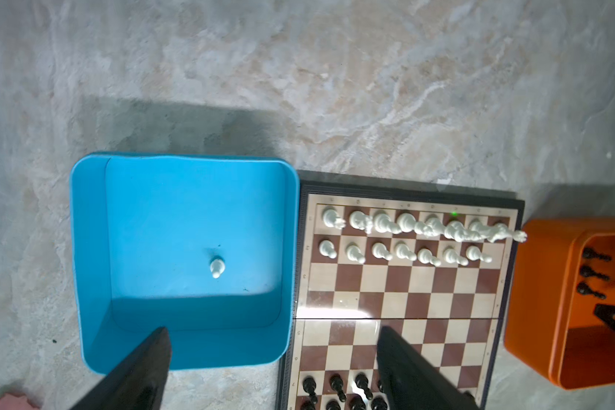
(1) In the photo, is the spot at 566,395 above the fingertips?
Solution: no
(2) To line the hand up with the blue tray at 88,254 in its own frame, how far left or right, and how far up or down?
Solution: 0.161 m left; 0.055 m down
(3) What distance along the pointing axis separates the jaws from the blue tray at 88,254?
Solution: approximately 0.115 m
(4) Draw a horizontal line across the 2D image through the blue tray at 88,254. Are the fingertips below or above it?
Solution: below
